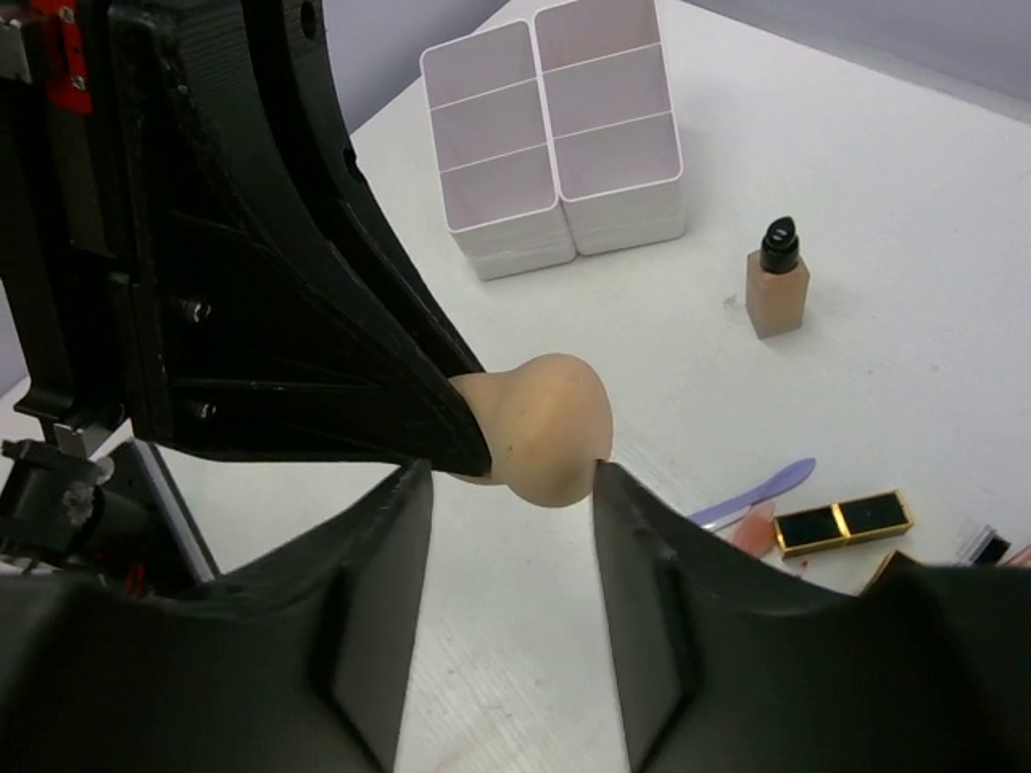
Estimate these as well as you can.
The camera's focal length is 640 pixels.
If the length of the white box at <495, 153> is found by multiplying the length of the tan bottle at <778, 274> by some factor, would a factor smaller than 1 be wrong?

yes

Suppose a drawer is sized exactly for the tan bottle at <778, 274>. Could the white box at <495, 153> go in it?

no

